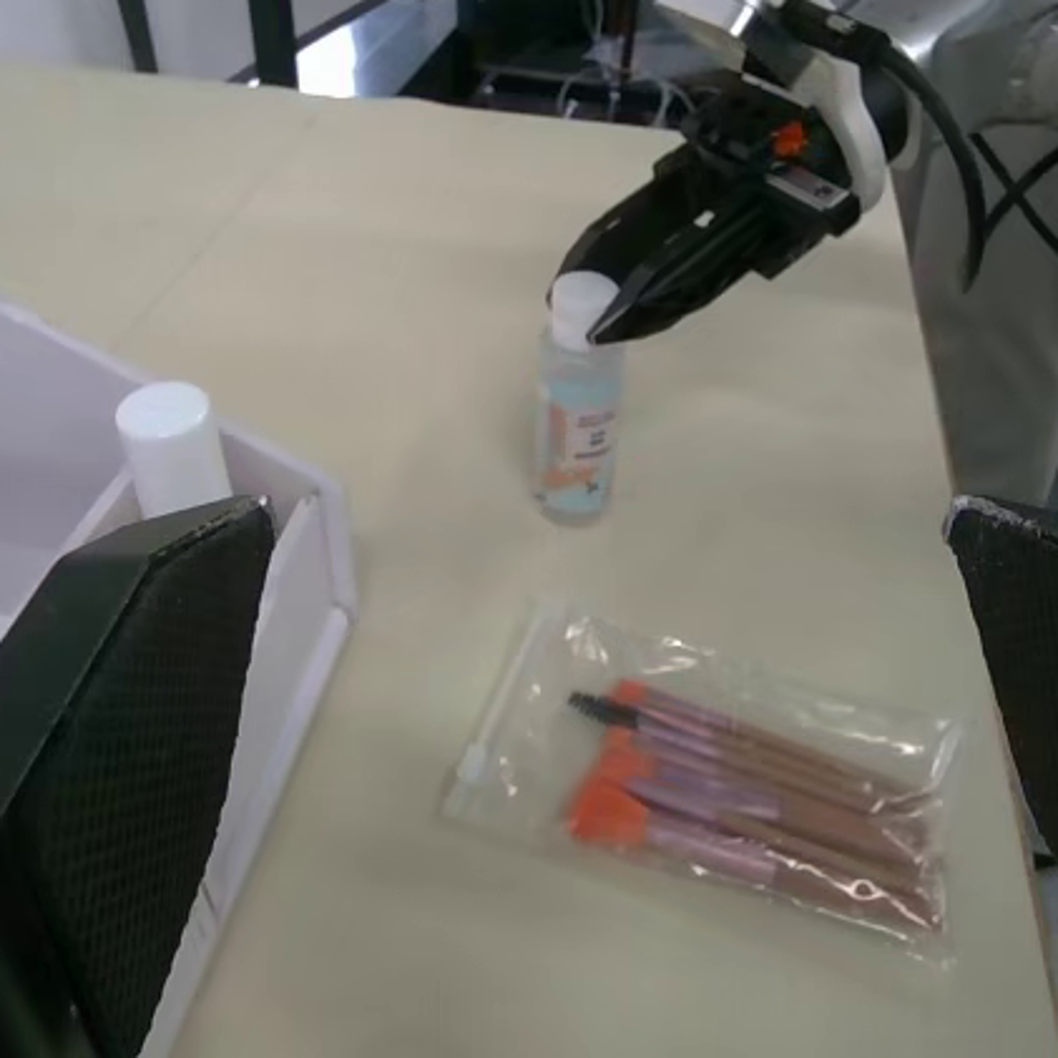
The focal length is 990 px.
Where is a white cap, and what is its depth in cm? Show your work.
Position in the image: (164, 418)
Edges: (126, 458), (218, 432)
Size in the image = √((218 - 126)² + (458 - 432)²) = 96 px
Actual size ≈ 2.5 cm
Distance from the camera = focal length · actual size / size in the image = 990 · 2.5 / 96 = 25.8 cm
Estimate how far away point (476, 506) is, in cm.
41.3
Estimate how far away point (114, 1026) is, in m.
0.065
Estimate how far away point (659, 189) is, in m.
0.372
